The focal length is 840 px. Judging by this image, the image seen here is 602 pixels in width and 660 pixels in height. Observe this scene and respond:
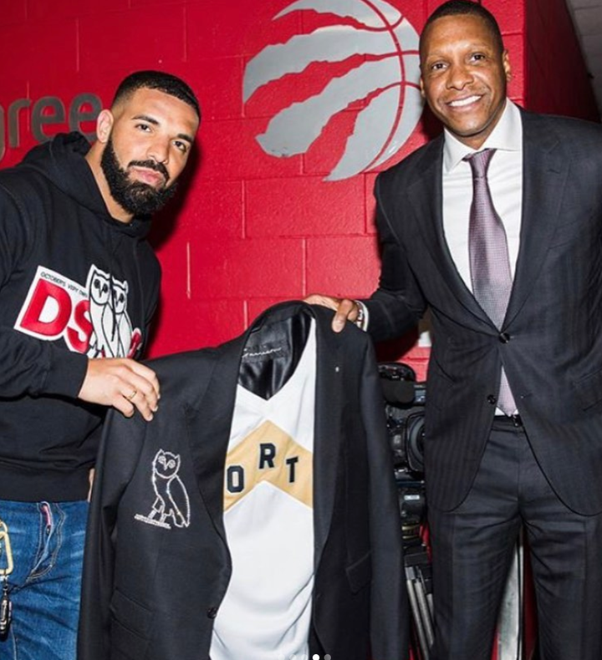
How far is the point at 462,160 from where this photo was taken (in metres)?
2.04

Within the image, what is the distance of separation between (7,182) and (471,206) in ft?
3.44

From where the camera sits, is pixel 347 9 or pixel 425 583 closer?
pixel 425 583

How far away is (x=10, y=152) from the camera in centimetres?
319

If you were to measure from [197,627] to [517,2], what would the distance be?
207cm

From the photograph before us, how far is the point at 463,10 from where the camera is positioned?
2.01 m

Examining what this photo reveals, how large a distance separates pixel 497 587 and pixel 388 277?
0.84 meters

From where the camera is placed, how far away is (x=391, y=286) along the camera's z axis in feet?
7.46

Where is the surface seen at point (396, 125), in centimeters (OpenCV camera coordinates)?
(32, -68, 278)

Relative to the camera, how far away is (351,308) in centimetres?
197

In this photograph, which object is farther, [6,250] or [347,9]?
[347,9]

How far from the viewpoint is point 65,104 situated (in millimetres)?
3107

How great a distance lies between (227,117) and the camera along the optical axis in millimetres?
2955

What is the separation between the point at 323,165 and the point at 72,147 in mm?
1048

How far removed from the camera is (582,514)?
1889 millimetres

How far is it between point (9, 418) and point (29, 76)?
5.96 ft

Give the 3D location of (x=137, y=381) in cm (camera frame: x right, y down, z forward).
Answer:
(-32, 10, 166)

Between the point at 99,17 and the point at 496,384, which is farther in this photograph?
the point at 99,17

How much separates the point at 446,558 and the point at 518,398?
0.44 metres

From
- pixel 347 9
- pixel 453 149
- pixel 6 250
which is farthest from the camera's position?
pixel 347 9

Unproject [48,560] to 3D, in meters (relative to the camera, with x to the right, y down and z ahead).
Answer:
(-0.56, 0.51, 1.86)

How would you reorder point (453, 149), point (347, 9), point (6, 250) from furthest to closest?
point (347, 9), point (453, 149), point (6, 250)

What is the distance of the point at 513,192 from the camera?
6.45 feet
